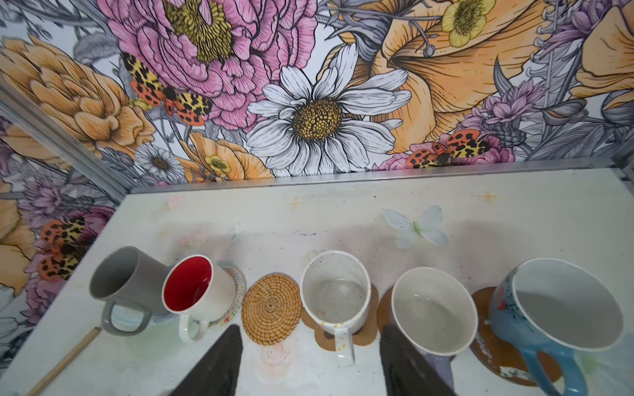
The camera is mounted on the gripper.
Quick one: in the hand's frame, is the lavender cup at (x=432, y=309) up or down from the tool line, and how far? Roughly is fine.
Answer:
0.18 meters down
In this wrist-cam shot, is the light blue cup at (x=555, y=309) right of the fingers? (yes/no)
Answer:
yes
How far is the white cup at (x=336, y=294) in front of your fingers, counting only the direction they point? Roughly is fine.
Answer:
0.20 meters
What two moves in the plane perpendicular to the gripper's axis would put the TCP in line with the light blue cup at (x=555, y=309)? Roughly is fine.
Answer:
0.29 meters right, 0.12 meters down
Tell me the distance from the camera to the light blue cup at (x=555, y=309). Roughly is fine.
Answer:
0.26 meters
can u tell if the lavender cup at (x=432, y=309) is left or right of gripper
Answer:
right
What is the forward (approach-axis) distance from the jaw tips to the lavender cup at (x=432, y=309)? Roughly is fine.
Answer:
0.16 meters
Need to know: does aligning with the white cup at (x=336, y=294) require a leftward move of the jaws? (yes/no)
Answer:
no
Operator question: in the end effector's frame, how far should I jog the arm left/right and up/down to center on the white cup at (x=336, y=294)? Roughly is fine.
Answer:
0.04 meters right, 0.19 meters down
